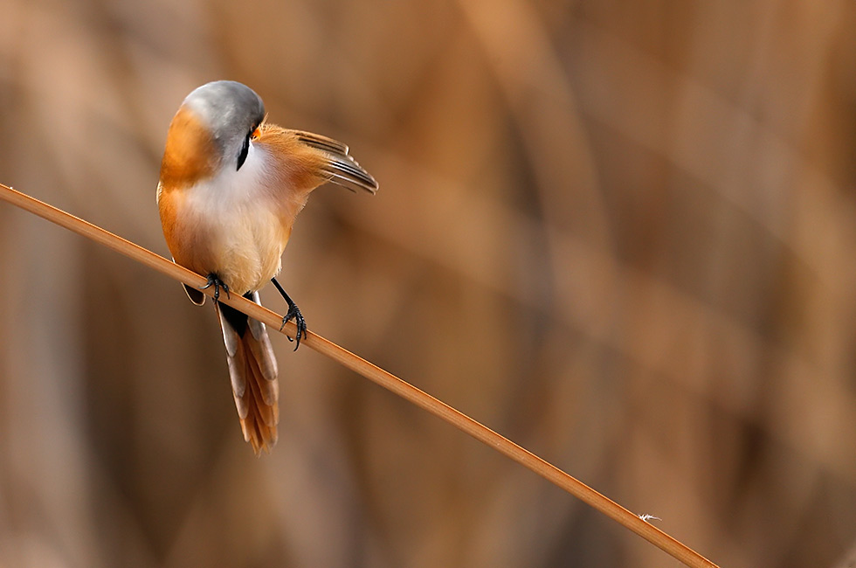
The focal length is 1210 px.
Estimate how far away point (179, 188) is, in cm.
44.0
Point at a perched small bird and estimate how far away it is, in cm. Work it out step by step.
Pixel: (244, 222)
Endpoints: (236, 83), (257, 453)
Size in the image = sqrt((257 - 236)**2 + (453 - 83)**2) = 371 px
Physical size ~ 13.8 cm
Depth = focal length * physical size / size in the image = 1210 * 13.8 / 371 = 45.0 cm
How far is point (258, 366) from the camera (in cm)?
54.5
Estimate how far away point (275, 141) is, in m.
0.451
